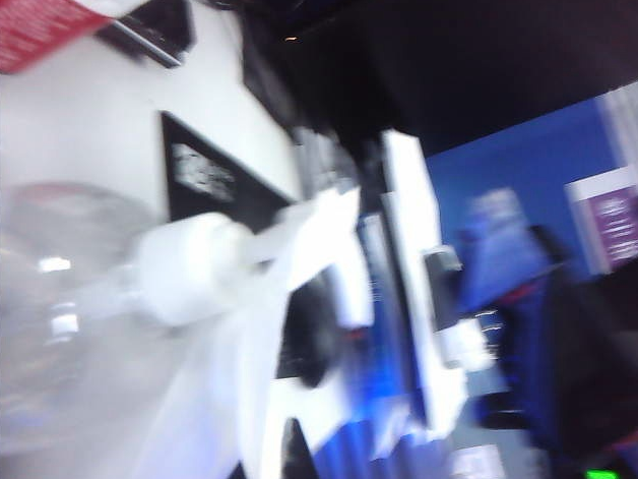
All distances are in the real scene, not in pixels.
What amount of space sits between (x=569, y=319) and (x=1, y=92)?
280 mm

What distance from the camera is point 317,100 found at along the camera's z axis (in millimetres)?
639

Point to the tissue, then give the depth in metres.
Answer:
(310, 239), 0.120 metres

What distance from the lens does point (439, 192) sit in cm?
80.1

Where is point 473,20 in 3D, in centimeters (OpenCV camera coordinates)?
(18.2, -25.6, 54.1)

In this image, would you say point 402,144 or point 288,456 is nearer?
point 288,456

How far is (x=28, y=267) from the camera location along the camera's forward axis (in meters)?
0.126

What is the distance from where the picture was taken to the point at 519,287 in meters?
0.235

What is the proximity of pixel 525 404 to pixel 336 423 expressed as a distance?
0.335m

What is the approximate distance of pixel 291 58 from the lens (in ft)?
1.873

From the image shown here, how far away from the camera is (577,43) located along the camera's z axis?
0.587 m

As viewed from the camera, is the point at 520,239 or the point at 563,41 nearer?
the point at 520,239

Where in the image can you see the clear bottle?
[45, 331]

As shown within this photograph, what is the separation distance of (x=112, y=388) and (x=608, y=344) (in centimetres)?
17.9

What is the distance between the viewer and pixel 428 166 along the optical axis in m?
0.813

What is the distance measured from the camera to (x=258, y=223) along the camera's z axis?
0.460 meters

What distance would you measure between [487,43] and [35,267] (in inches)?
23.12

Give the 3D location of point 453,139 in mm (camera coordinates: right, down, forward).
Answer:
(219, -162, 749)

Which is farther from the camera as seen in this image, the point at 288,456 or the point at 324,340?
the point at 324,340
